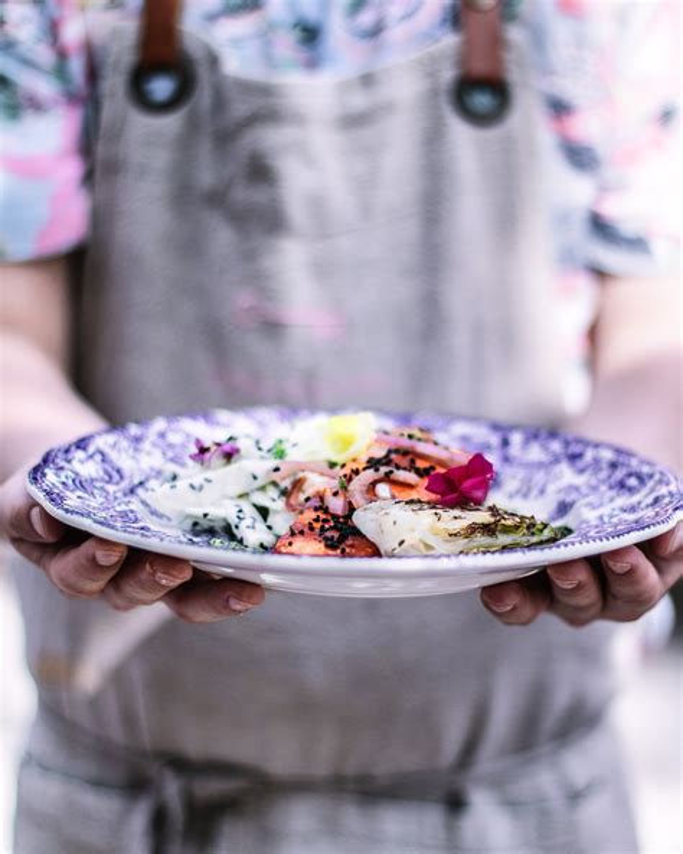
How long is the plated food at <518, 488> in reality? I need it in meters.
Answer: 0.265 m.
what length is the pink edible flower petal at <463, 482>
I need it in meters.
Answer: 0.027 m.
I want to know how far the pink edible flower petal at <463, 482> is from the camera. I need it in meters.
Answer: 0.754 m.
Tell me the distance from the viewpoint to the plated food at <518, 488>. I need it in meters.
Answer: 0.810 m.
